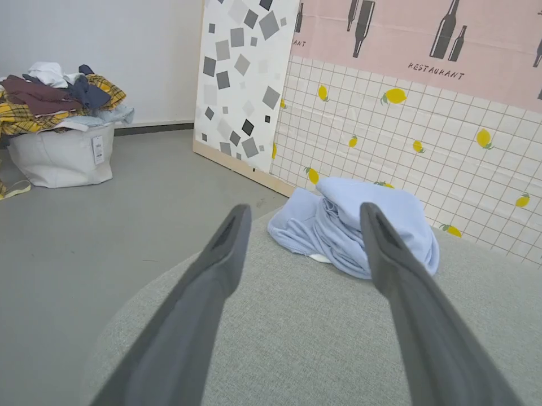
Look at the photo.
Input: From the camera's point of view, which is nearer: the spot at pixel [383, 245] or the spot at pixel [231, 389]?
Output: spot at pixel [383, 245]
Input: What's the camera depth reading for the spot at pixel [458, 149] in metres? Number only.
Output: 0.870
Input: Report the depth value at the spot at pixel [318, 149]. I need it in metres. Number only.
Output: 1.185
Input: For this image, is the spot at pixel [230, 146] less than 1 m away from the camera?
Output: No
